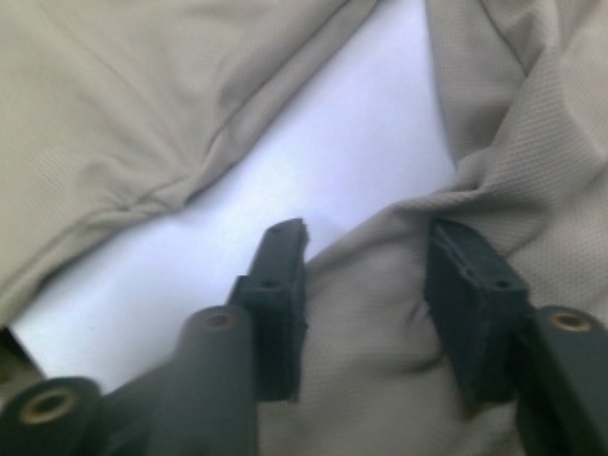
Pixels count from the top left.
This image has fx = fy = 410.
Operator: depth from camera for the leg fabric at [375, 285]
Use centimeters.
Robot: 9.3
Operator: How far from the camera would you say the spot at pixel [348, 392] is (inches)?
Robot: 3.4
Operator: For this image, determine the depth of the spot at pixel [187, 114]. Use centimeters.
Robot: 13.2
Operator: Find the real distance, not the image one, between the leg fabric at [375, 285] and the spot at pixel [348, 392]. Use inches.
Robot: 0.9
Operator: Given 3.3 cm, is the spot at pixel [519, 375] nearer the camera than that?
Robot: No.
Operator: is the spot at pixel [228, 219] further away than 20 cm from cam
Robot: No.
